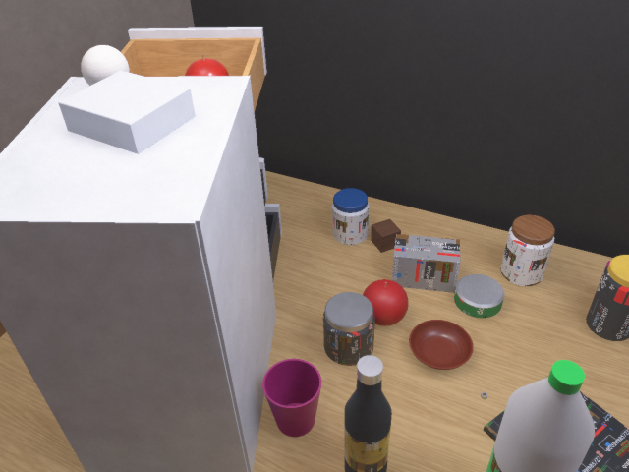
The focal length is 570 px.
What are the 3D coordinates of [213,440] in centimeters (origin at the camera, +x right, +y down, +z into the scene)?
(-13.1, 26.5, 74.5)

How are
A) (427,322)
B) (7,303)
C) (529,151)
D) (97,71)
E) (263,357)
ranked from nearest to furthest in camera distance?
(7,303), (97,71), (263,357), (427,322), (529,151)

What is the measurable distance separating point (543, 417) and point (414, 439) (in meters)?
0.311

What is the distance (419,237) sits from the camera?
3.531 feet

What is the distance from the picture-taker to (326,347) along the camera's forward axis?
3.112 feet

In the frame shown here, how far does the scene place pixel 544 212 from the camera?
1185 millimetres

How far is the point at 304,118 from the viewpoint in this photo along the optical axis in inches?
51.91

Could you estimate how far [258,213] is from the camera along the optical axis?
83.9cm

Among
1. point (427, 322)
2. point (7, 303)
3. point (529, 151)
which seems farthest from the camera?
point (529, 151)

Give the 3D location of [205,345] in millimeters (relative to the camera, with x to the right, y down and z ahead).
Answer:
(-118, 119, 622)

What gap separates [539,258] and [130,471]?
2.479 ft

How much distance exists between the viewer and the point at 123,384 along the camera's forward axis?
2.226 feet

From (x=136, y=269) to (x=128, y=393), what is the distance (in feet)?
0.699

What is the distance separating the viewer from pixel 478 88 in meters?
1.093

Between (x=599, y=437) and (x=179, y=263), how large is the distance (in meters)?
0.661

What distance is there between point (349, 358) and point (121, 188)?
507 mm

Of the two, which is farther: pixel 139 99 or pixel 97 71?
pixel 97 71

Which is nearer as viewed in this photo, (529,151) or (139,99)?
(139,99)

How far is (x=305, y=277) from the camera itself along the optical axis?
111.5cm

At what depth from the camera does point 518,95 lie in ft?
3.498

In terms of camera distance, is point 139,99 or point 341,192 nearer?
point 139,99

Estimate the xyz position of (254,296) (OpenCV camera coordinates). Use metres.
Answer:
(-0.085, 0.085, 0.806)

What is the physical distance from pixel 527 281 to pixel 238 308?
608 mm
